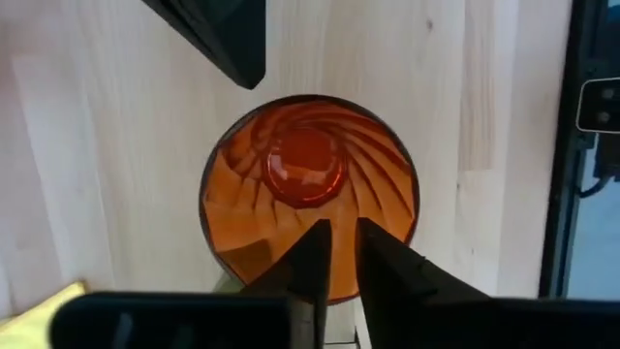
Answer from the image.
* **the spot at pixel (141, 66) depth (inches):** 10.2
* **the spot at pixel (571, 58) observed depth (inches):** 11.1
* **measured depth of the spot at pixel (355, 310) (inches):** 12.5
* **depth at the spot at pixel (452, 125) (inches):** 11.3
* **the spot at pixel (127, 114) vs the spot at pixel (364, 252) nearer:** spot at pixel (364, 252)
